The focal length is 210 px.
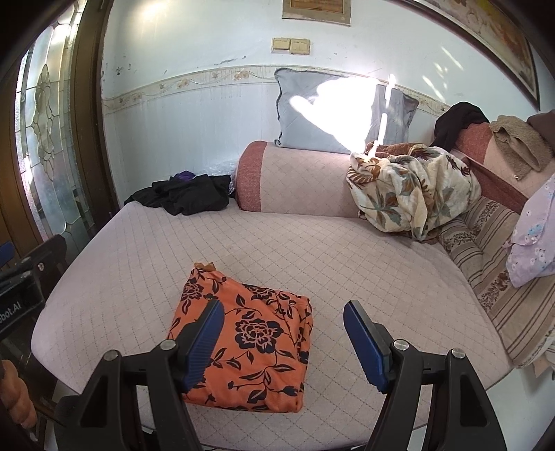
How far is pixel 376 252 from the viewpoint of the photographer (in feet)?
1.923

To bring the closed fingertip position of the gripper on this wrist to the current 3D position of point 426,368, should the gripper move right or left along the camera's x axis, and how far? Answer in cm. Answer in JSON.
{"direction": "right", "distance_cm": 5.8}

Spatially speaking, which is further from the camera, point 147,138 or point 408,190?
point 147,138

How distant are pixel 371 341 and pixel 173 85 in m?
1.182

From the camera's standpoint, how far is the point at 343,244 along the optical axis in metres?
0.616

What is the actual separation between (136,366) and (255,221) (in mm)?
653

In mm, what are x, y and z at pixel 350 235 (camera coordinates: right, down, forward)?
(218, -27, 652)

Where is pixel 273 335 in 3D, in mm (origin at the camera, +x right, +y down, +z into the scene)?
(-11, 137, 302)

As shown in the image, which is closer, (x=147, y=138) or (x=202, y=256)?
(x=202, y=256)

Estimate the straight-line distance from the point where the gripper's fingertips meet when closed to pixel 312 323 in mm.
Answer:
256

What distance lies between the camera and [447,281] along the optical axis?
18.75 inches

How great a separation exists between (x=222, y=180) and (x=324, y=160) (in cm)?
38.7

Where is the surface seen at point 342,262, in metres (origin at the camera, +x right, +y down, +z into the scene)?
(0.162, 0.048, 0.550)

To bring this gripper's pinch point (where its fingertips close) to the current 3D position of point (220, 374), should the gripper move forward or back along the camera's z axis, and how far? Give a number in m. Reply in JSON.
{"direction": "forward", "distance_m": 0.111}

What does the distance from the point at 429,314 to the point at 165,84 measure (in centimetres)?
136.6

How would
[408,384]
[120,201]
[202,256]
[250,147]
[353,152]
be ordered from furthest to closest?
[120,201]
[250,147]
[353,152]
[202,256]
[408,384]

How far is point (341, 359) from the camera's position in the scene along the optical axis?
0.323m

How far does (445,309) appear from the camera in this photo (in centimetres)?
39.9

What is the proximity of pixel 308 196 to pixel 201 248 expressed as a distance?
41.6 cm

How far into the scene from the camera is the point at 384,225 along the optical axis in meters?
0.625

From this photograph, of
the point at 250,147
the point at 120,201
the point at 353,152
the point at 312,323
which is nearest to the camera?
the point at 312,323

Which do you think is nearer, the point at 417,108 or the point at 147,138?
the point at 417,108

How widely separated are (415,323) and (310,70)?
0.967m

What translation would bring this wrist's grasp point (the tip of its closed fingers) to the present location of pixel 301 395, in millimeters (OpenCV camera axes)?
(27, 168, 106)

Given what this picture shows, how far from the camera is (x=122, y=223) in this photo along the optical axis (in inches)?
24.87

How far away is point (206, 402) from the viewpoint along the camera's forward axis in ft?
0.697

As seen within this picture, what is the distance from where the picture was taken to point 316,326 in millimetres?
387
